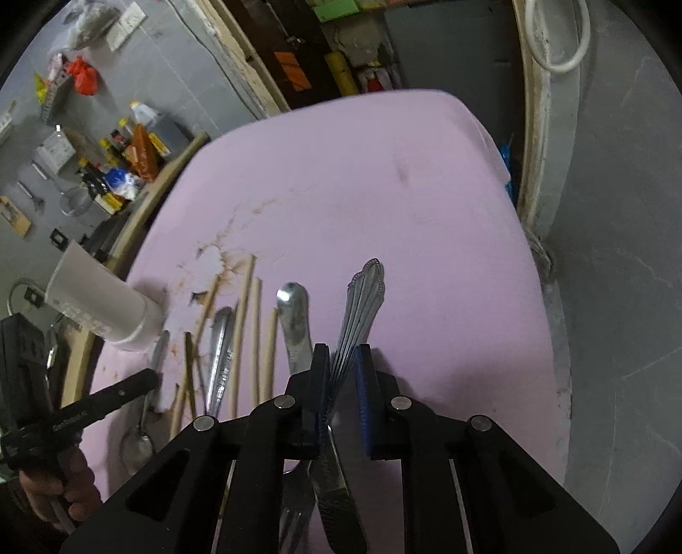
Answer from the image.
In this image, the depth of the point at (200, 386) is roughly seven inches.
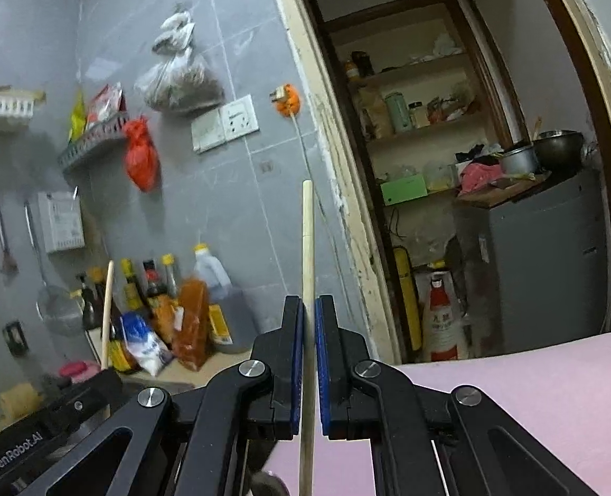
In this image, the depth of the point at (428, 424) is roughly three inches.
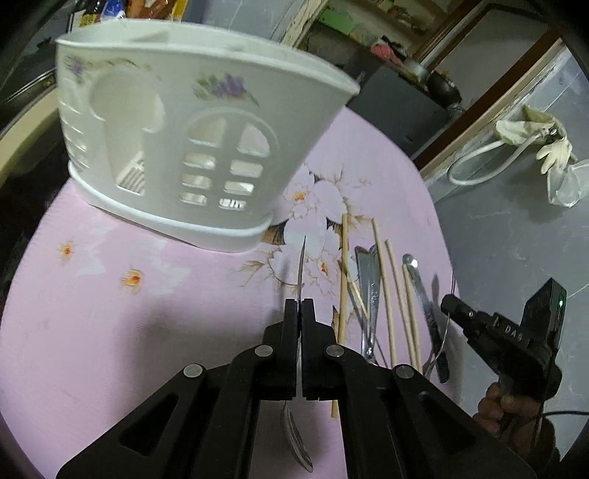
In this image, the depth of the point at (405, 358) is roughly eight inches.
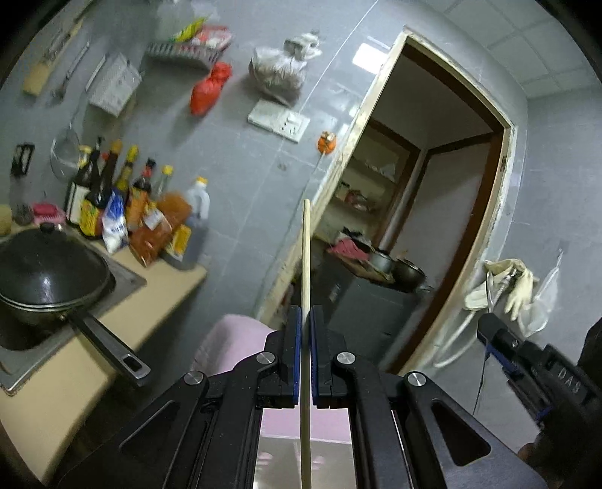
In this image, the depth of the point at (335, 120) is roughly twenty-four inches.
